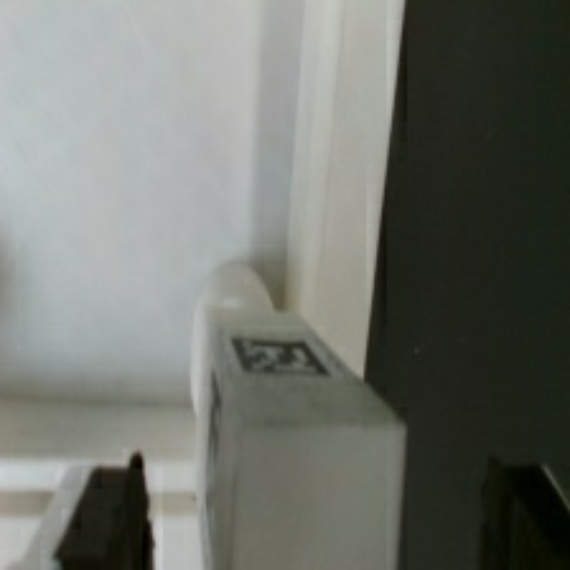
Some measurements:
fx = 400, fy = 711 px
Input: Can you tell me which is farther away, the surface at column 433, row 222 or the surface at column 16, row 34? Answer in a sentence.
Output: Comparing the surface at column 433, row 222 with the surface at column 16, row 34, the object at greater depth is the surface at column 433, row 222.
Input: Tell me how far it is between the surface at column 433, row 222 and the surface at column 16, row 95. (Unit: cm) Answer in a sentence.
Output: The surface at column 433, row 222 and the surface at column 16, row 95 sit about 16.2 cm from each other.
Input: What's the range from the camera to the surface at column 309, row 545, in cm? Answer in a sentence.
Output: The surface at column 309, row 545 has a depth from the camera of 6.8 cm.
Input: What depth would a depth sensor at the camera report for the surface at column 16, row 95, in cm? Answer in a sentence.
Output: The depth at the surface at column 16, row 95 is 13.4 cm.
Input: How far back from the lens is the surface at column 281, row 62, in cm? Answer in a sentence.
Output: Judging by eye, the surface at column 281, row 62 is 15.0 cm from the camera.
Input: how far is the surface at column 309, row 545 from the surface at column 49, row 80 in real life
(Unit: cm) Answer in a sentence.
Output: A string stretched from the surface at column 49, row 80 to the surface at column 309, row 545 would measure 12.5 cm.
